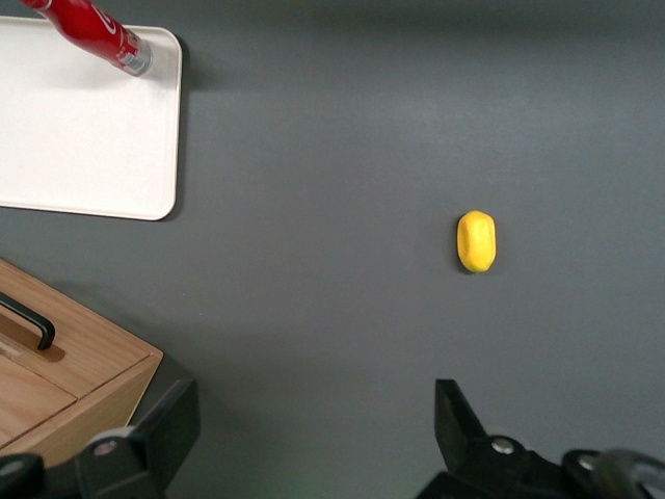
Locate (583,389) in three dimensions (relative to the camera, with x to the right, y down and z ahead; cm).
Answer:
(35.8, 20.3, 57.7)

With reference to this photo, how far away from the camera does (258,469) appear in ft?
2.004

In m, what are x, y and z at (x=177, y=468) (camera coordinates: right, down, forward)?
(-0.048, 0.065, 0.119)

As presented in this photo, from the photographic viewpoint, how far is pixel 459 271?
568 millimetres

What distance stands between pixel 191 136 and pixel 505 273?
48.5 centimetres

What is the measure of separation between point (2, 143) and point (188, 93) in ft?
0.939

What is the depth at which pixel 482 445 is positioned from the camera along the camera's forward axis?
96 mm

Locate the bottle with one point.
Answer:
[95,28]

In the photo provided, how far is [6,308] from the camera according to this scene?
0.458 metres

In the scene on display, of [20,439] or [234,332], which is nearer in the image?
[20,439]

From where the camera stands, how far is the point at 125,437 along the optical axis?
0.340ft

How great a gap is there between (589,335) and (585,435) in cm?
15.1

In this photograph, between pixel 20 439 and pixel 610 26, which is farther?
pixel 610 26

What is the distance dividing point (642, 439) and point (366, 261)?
48.2cm

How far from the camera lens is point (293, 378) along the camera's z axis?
594 mm

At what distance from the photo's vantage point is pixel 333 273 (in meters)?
0.576

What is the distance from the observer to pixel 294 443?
0.604 m

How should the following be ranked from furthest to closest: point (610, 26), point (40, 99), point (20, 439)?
point (40, 99) → point (610, 26) → point (20, 439)
